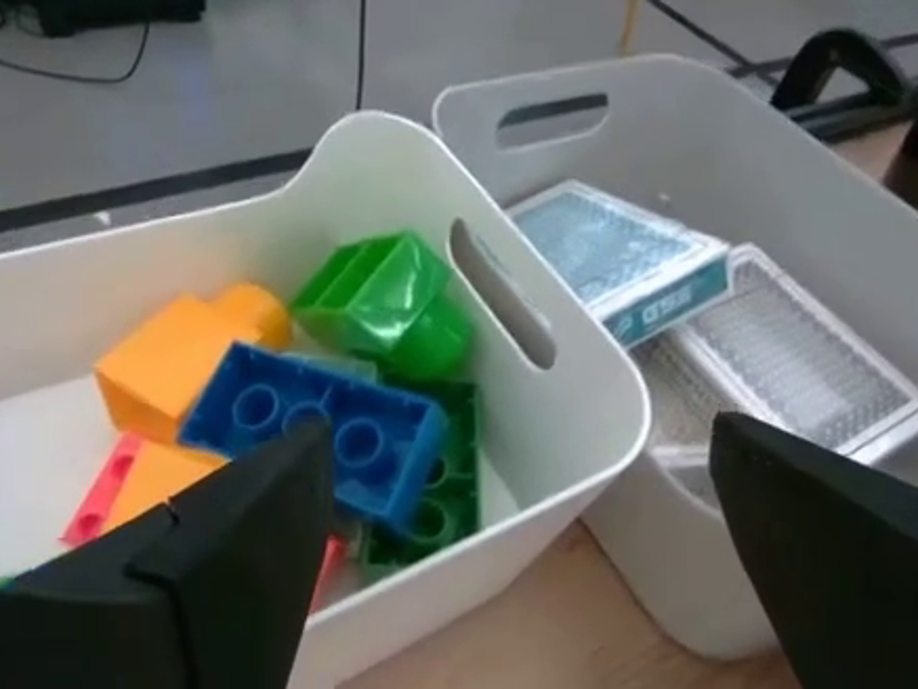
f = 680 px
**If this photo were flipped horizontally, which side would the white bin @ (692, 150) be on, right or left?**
Left.

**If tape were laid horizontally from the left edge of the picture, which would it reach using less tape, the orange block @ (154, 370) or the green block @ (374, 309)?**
The orange block.

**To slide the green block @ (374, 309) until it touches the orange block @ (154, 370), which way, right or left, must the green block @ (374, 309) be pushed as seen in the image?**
Left.

